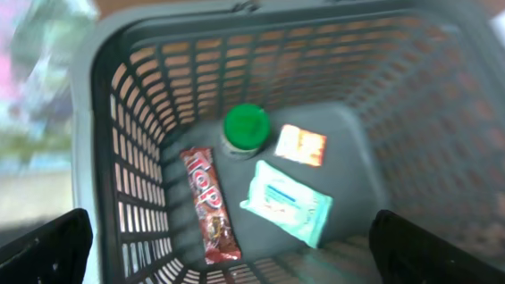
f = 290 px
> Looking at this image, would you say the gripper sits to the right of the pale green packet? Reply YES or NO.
NO
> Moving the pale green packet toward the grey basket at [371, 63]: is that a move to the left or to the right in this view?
right
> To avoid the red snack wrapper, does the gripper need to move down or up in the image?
up
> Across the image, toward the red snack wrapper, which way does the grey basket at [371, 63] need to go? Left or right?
left
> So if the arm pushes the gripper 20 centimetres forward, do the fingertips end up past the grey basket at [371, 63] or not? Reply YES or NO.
NO
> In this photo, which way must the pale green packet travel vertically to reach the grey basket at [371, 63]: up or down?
up
